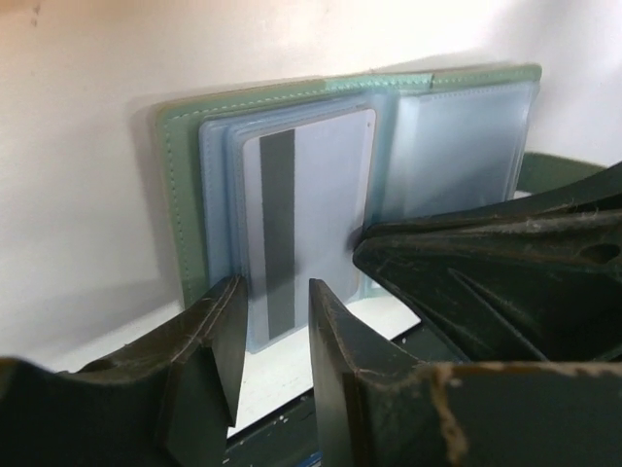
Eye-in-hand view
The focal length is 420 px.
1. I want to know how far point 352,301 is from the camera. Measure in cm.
Roughly 19.8 cm.
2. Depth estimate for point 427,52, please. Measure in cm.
Roughly 16.1 cm.
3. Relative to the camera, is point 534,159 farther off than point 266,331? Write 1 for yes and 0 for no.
1
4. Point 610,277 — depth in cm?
Roughly 12.3 cm.
